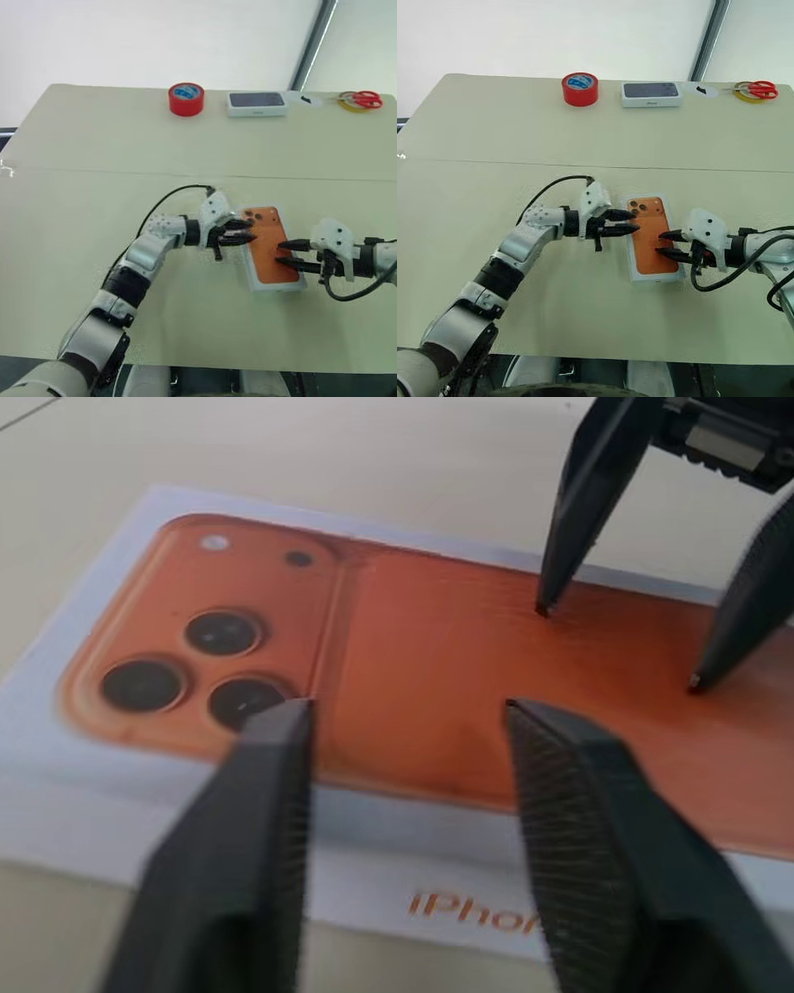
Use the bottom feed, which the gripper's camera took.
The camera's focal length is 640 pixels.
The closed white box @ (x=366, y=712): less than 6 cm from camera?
no
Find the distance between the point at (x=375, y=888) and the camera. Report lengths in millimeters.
107 mm
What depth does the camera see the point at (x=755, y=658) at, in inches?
6.0 in
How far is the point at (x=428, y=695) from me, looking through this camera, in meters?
0.124 m
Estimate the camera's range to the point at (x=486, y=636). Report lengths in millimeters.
142 mm
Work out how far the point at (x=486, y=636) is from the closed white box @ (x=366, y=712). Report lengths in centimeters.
3.8 cm
